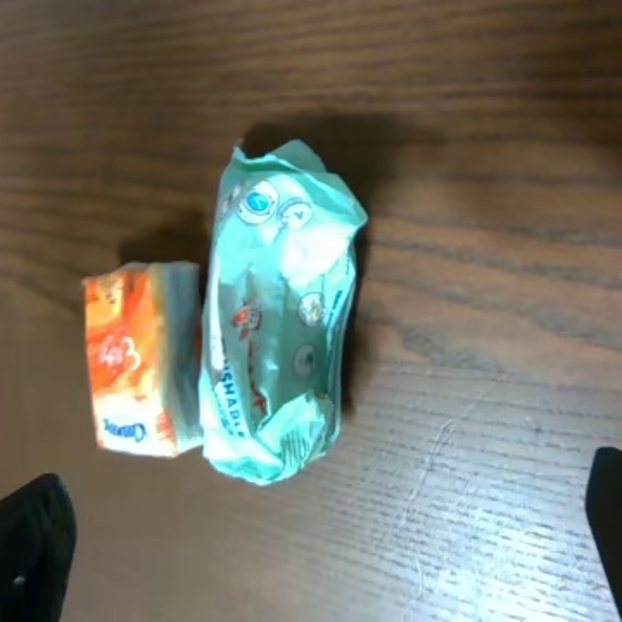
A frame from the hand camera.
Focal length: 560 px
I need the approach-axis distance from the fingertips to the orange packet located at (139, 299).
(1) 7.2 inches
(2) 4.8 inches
(2)
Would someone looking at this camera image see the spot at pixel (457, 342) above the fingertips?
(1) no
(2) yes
(2)
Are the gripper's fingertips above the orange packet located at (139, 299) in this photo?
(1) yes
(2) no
(2)
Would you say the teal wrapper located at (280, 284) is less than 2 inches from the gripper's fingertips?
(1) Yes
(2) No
(2)
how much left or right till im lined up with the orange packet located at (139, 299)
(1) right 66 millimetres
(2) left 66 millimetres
(2)
